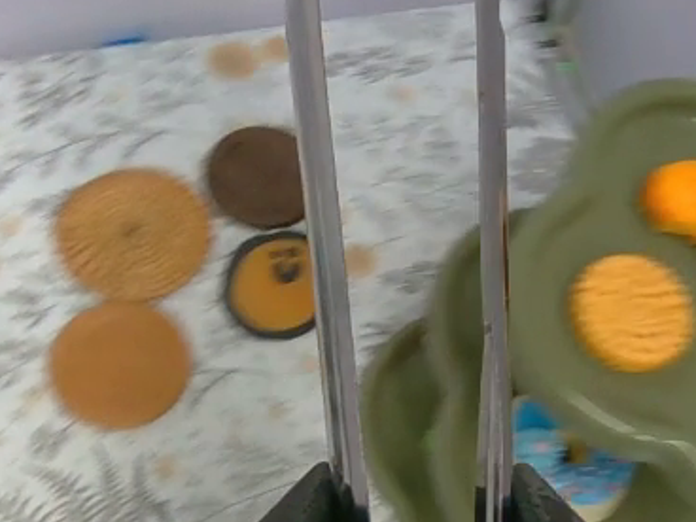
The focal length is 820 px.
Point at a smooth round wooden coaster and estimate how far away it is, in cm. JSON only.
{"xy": [256, 174], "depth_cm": 60.4}
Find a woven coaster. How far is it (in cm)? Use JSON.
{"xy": [133, 231], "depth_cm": 57.2}
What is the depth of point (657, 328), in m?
0.313
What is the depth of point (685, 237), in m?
0.339
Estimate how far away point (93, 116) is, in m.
0.607
